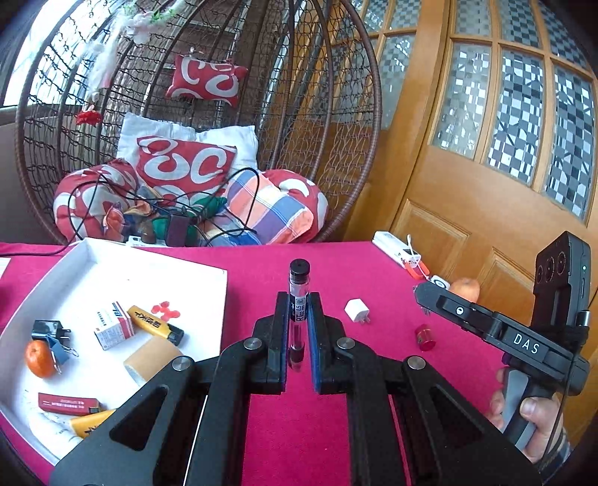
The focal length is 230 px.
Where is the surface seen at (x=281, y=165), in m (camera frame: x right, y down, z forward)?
(-0.054, -0.306, 0.852)

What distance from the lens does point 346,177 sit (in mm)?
661

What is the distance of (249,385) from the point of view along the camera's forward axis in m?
0.07

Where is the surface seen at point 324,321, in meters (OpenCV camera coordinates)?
(0.012, 0.034, 0.098)

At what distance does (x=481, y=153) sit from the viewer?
44.0 cm

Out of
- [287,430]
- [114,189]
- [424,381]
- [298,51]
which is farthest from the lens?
[298,51]

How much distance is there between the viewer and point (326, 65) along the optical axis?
64.9 centimetres

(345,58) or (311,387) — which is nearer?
(311,387)

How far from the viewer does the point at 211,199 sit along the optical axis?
651 millimetres

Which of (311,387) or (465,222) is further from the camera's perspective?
(465,222)

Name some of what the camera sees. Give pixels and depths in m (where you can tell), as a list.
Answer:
- white box (112, 269): 0.269 m
- lipstick (425, 337): 0.311 m
- plug (357, 310): 0.338 m
- clear pen (299, 295)
- wicker hanging chair (194, 123): 0.816 m
- apple (465, 288): 0.419 m

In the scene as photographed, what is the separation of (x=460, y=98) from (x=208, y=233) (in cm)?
84.1

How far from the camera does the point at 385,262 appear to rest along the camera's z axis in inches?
22.69

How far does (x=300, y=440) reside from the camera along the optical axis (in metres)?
0.16

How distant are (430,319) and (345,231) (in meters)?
0.50

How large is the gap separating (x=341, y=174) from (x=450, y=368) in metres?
0.59

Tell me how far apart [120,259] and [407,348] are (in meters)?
0.47

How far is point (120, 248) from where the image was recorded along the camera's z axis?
0.880ft
